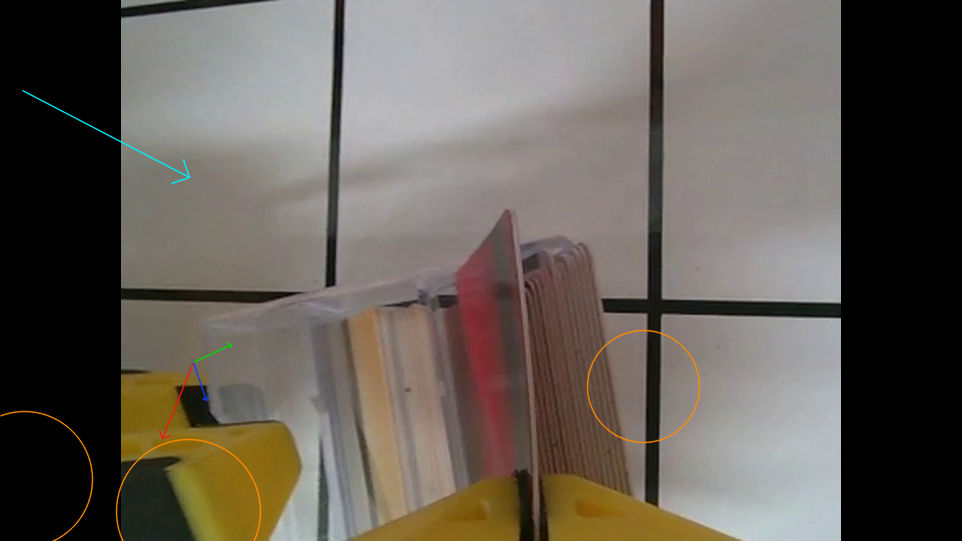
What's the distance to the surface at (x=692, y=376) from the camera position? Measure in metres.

Close to 0.172 meters.

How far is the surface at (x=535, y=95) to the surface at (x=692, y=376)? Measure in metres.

About 0.091 meters.

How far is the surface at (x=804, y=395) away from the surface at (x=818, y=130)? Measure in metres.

About 0.070 meters, straight-line.

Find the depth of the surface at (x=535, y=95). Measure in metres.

0.189 meters.

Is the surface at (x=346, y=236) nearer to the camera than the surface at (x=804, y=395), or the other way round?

It's the surface at (x=804, y=395).

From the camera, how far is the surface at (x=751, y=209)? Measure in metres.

0.169 meters, roughly.

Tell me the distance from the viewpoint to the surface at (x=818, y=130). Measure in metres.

Approximately 0.164 meters.

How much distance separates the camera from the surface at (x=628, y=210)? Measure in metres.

0.179 meters, roughly.

